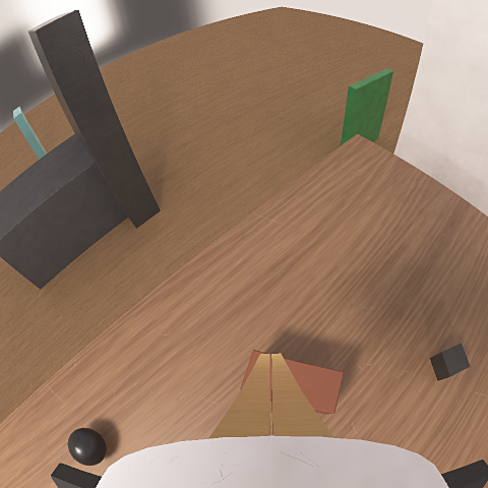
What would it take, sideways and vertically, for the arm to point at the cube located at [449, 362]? right: 0.171 metres, then down: 0.072 metres
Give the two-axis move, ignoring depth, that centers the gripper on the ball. left: 0.165 metres, then down: 0.137 metres
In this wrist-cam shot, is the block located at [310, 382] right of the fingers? yes
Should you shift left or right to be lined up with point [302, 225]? right
